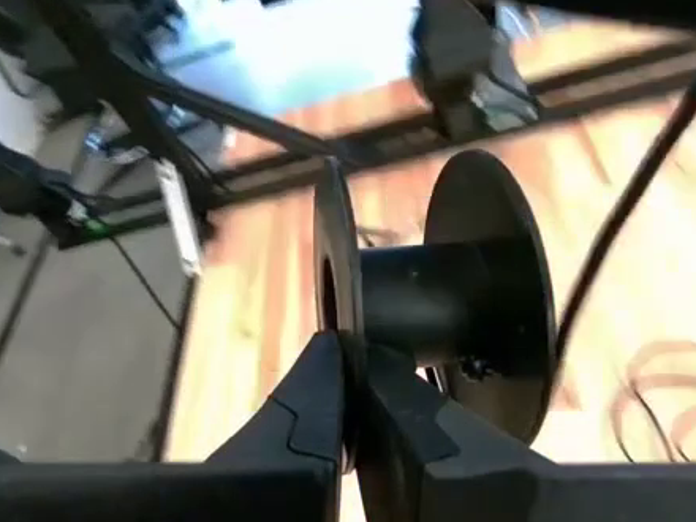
[INFO] measured depth of the reel at (x=453, y=299) (inches): 5
[INFO] camera-to-point (x=317, y=56) distance (inches): 92
[INFO] estimated depth of point (x=146, y=48) (inches): 107
